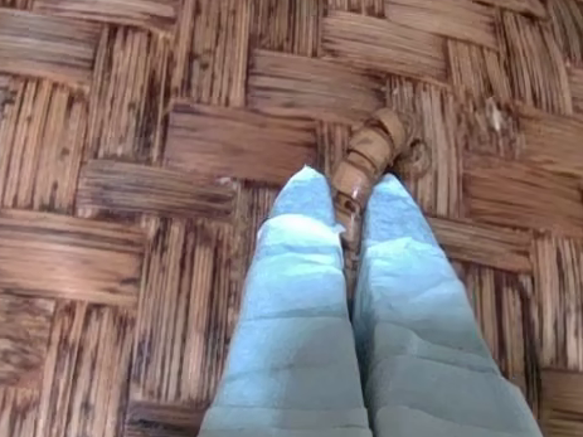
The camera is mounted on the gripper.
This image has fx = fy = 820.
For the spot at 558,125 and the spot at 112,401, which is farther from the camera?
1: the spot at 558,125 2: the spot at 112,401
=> 1
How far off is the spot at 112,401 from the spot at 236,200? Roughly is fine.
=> 4 cm
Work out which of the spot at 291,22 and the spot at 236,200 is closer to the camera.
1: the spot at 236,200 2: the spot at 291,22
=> 1
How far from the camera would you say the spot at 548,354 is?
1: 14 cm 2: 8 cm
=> 1
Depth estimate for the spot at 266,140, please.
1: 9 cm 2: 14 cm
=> 2
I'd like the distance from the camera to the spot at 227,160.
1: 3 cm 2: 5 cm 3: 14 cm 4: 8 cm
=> 3
